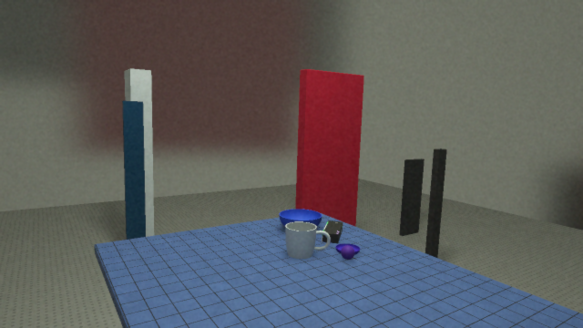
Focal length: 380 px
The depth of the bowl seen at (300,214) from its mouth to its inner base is 4.7 centimeters.
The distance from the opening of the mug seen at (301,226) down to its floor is 7.6 centimeters.
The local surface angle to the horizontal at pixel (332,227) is 0 degrees.
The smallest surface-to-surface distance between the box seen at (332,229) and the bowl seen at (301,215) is 2.1 centimeters.
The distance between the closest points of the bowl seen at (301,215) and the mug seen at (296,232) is 11.6 centimeters.
